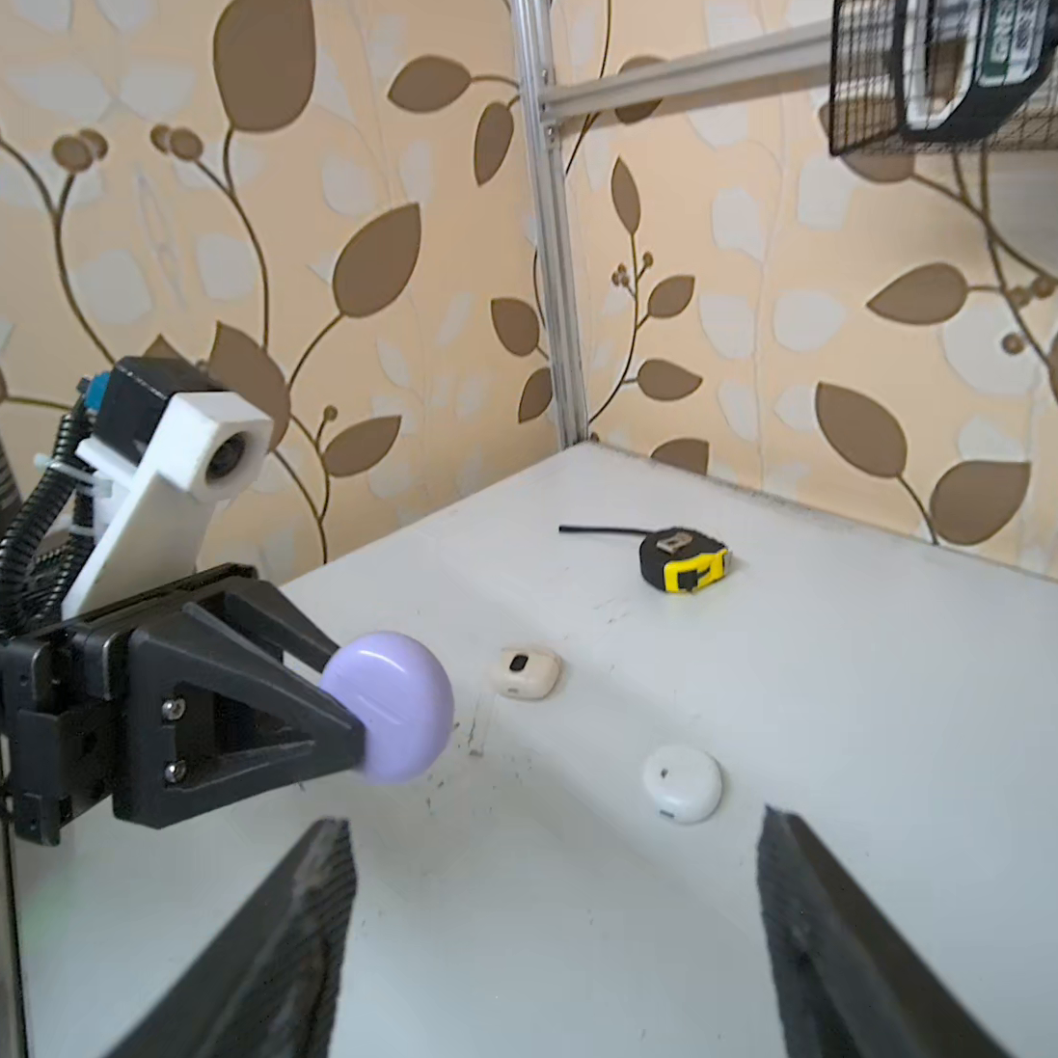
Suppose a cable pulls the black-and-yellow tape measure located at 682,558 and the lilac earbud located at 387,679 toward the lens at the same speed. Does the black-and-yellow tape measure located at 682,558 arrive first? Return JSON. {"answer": "no"}
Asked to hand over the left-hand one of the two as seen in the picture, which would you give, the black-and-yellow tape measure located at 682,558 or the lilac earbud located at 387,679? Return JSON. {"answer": "the lilac earbud"}
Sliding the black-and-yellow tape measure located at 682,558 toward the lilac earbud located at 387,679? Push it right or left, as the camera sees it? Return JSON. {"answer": "left"}
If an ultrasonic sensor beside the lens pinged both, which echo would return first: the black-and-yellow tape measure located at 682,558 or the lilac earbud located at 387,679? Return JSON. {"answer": "the lilac earbud"}
